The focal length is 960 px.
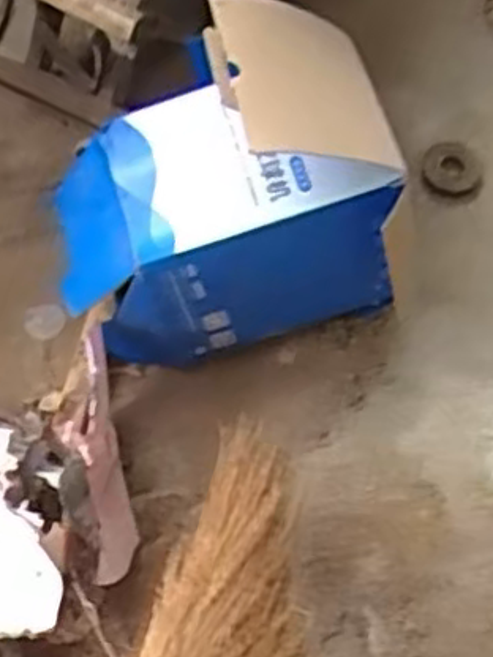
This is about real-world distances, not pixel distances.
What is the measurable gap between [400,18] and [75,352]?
0.536 meters

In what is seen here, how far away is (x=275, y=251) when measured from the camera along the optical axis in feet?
3.214

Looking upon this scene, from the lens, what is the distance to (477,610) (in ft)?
3.028

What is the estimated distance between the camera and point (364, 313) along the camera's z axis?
1.060 meters

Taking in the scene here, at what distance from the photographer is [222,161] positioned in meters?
0.948

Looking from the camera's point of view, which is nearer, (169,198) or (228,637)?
(228,637)

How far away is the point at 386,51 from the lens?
114.2cm

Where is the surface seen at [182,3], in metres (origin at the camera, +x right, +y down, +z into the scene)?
(-0.066, -0.339, 1.083)

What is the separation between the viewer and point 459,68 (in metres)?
1.176

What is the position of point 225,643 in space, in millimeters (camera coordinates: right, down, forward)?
(-17, 247, 725)

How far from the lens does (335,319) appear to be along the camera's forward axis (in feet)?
3.499

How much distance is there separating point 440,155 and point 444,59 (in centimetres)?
12.5

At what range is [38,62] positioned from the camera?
49.07 inches

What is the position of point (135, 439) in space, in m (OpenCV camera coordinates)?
(-0.122, 0.123, 1.051)

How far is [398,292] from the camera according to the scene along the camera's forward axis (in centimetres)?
106.1

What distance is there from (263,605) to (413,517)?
0.259 metres

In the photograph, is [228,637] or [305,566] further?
[305,566]

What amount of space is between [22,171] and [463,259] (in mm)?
522

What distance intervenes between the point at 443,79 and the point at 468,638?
653 mm

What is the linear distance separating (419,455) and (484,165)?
35.5 cm
